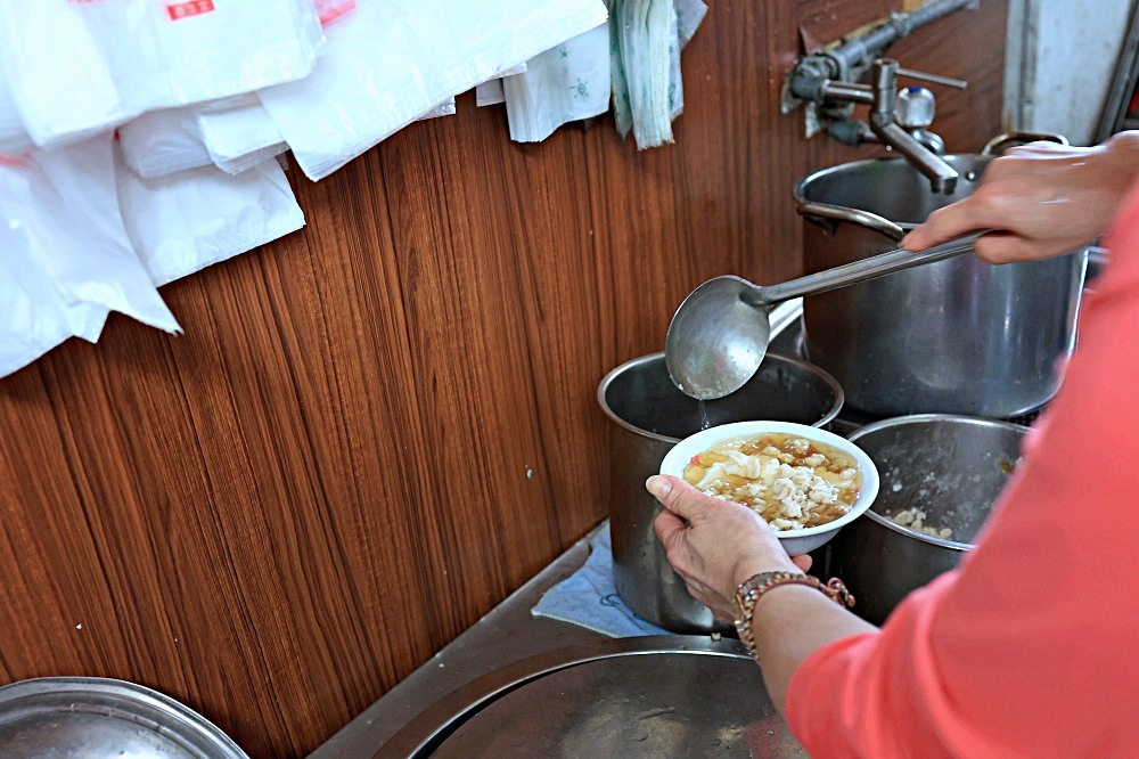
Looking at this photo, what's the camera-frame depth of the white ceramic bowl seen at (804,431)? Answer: 44.5in.
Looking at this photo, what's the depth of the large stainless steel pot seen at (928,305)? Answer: 50.6in.
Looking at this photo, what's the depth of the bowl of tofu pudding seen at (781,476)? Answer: 42.5in.
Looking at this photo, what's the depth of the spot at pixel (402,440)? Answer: 44.9in.
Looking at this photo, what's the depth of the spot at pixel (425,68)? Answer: 38.5in.
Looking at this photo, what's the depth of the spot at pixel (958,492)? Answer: 50.0in.
